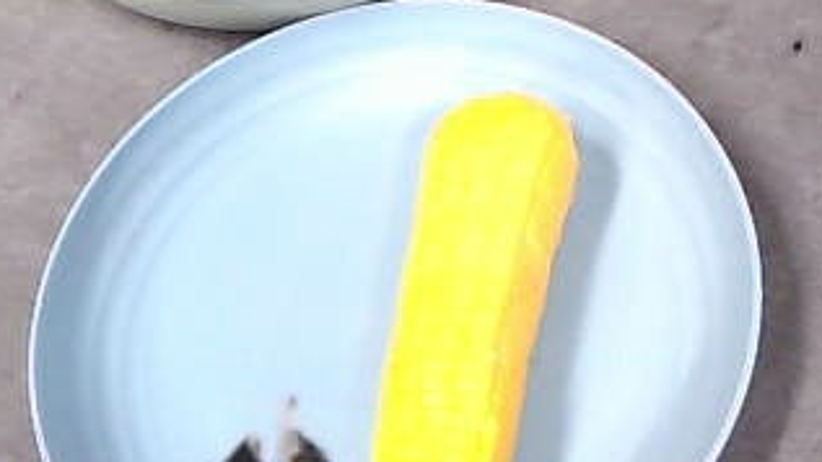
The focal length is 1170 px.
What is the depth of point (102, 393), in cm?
34.2
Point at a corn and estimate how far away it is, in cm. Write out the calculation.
Position in the image: (501, 159)
Opposite edges: (397, 316), (532, 343)
Size in pixels = √((532 − 397)² + (343 − 316)²) = 138 px
Real size ≈ 3.5 cm
Depth = focal length × real size / size in pixels = 1170 × 3.5 / 138 = 29.7 cm
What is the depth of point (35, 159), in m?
0.412
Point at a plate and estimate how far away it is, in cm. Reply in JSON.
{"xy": [224, 263], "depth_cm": 36.0}
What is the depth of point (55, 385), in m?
0.338
